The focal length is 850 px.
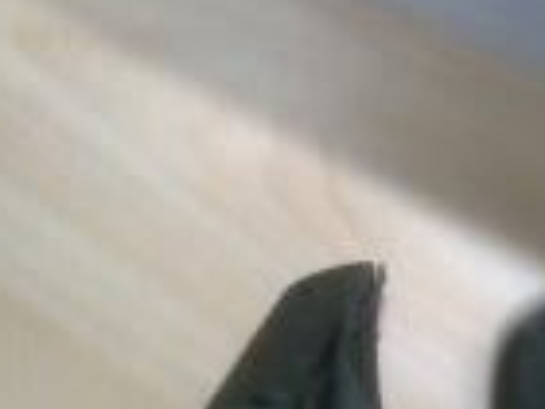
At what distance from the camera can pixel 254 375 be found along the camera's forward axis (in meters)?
0.079

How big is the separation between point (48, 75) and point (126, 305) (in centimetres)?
6.6

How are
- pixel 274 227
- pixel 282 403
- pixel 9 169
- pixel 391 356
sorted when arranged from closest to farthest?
pixel 282 403 → pixel 391 356 → pixel 274 227 → pixel 9 169

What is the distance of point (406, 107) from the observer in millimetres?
197

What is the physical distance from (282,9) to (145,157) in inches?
1.93

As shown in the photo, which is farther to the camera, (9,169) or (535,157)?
(9,169)

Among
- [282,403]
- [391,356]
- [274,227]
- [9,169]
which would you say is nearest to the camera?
[282,403]

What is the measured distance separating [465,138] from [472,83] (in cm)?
1.4

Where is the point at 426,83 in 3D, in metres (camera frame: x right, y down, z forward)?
(0.036, -0.028, 0.198)

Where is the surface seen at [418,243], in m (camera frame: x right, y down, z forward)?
(0.032, 0.008, 0.183)

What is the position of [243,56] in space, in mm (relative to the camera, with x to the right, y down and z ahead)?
(-6, -36, 216)

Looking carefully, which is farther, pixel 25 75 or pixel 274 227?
pixel 25 75

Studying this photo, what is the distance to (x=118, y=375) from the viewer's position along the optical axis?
19.2 cm

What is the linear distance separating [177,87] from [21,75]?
0.041 metres

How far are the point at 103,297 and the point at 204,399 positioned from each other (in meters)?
0.034

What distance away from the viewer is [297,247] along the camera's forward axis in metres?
0.191

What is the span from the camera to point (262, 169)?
202 millimetres

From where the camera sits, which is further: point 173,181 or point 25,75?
point 25,75

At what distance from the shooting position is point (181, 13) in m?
0.227

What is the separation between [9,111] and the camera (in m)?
0.229

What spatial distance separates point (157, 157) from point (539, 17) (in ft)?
0.308

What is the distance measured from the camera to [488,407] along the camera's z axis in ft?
0.539

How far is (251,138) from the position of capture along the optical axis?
0.206 meters
